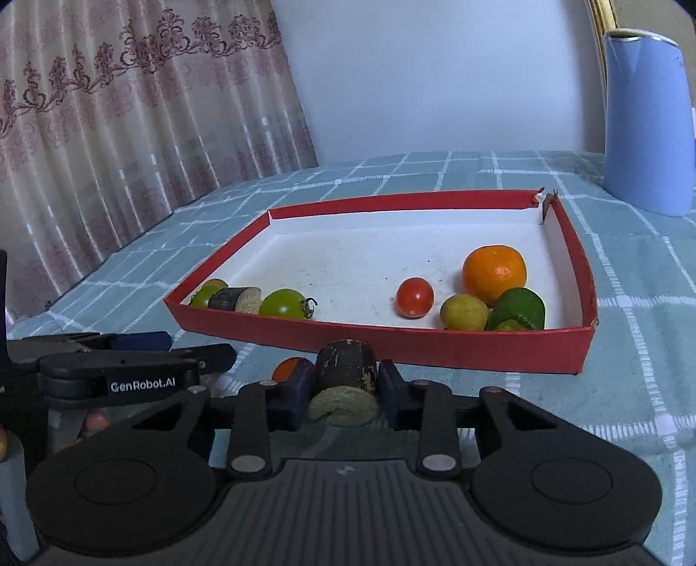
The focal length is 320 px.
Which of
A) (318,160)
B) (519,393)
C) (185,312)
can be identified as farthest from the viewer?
(318,160)

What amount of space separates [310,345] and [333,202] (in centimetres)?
19.4

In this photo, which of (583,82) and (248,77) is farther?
(248,77)

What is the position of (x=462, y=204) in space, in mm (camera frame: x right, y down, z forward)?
(112, -80, 285)

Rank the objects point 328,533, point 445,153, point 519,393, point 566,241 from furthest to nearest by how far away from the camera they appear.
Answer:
1. point 445,153
2. point 566,241
3. point 519,393
4. point 328,533

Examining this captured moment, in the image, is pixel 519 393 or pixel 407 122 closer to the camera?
pixel 519 393

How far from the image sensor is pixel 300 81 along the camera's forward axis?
1.168m

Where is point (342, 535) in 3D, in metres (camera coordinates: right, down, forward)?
(0.000, 0.037, 0.039)

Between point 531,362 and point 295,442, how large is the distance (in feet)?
0.413

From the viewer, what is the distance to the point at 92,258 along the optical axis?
2.600 ft

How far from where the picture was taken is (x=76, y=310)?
37.9 centimetres

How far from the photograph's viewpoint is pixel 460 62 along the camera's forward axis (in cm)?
79.2

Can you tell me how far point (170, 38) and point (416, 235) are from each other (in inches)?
44.44

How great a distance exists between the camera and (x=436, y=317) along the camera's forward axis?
0.201 m

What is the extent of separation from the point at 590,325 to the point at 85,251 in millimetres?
1127

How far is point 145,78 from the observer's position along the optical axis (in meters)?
0.777

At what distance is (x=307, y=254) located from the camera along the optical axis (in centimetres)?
31.8

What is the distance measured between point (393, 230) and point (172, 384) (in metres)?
0.244

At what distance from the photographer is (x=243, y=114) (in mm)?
1126

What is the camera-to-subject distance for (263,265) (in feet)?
1.063

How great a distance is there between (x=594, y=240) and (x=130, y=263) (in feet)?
2.136

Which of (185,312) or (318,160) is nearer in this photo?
(185,312)

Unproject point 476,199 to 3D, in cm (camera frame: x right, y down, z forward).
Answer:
(12.4, -8.4, 27.8)
